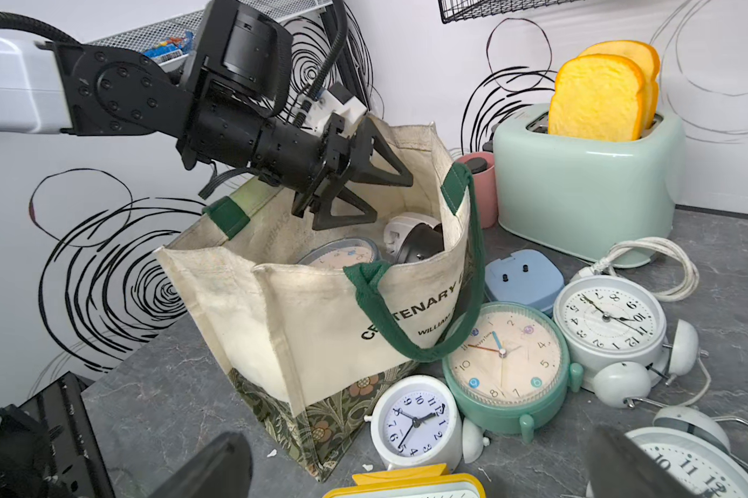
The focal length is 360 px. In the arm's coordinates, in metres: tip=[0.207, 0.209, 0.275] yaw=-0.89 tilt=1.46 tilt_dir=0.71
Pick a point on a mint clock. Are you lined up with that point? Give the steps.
Mint clock: pixel (510, 373)
Where the gripper would land if it went straight down: below the image
Offset right in the image: about 0.033 m
Offset up in the image: about 0.179 m
Image right, in the arm's axes = (cos(yaw), sin(yaw)) = (cos(-0.89), sin(-0.89)) = (0.629, -0.777)
Image up, in the arm's axes = (-sin(yaw), cos(yaw)) = (0.777, 0.629)
Move = offset right * image right + offset up * image up = 0.033 * (0.629, -0.777) + 0.179 * (0.777, 0.629) = (0.160, 0.087) m
New position = tip + move = (0.207, 0.209) + (0.160, 0.087) = (0.367, 0.296) m
Length of the move = sqrt(0.160^2 + 0.087^2) = 0.182 m
Lined up (within 0.02 m)? 0.182 >= 0.02, so no
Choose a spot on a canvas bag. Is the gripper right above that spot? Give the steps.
Canvas bag: pixel (312, 337)
Where the gripper would land if it went straight down: below the image
Offset right in the image: about -0.124 m
Offset up in the image: about 0.161 m
Image right, in the arm's axes = (cos(yaw), sin(yaw)) = (cos(-0.89), sin(-0.89)) = (0.629, -0.777)
Image up, in the arm's axes = (-sin(yaw), cos(yaw)) = (0.777, 0.629)
Move = offset right * image right + offset up * image up = -0.124 * (0.629, -0.777) + 0.161 * (0.777, 0.629) = (0.047, 0.198) m
New position = tip + move = (0.207, 0.209) + (0.047, 0.198) = (0.254, 0.407) m
Length of the move = sqrt(0.047^2 + 0.198^2) = 0.204 m
Lined up (within 0.02 m)? 0.204 >= 0.02, so no
